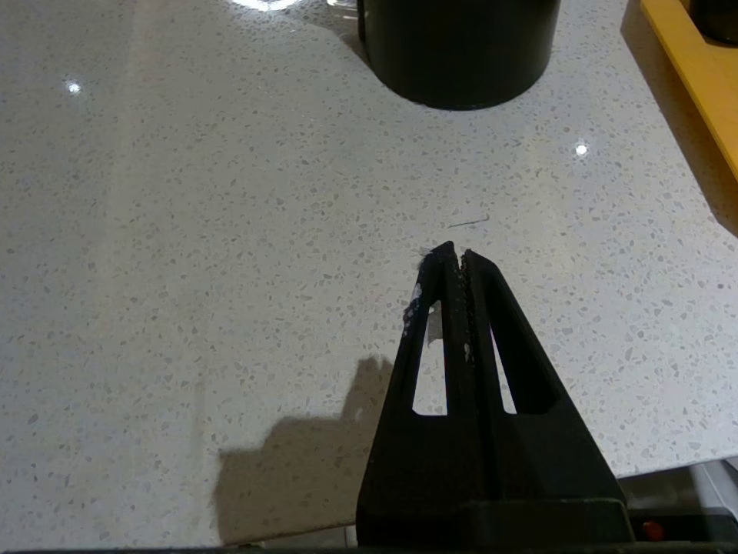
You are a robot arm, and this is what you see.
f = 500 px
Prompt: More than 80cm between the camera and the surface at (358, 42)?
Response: no

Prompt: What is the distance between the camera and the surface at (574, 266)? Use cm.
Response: I'd estimate 27.4cm.

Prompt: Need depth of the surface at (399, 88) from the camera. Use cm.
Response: Roughly 33.7cm from the viewpoint.

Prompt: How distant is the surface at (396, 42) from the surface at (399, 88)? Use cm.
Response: 3.1cm or so.

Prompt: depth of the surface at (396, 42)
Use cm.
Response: The camera is 31.2cm from the surface at (396, 42).

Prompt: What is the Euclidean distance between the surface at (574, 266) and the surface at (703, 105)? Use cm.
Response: Best guess: 12.9cm.

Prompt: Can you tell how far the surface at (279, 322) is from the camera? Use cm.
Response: Close to 27.7cm.

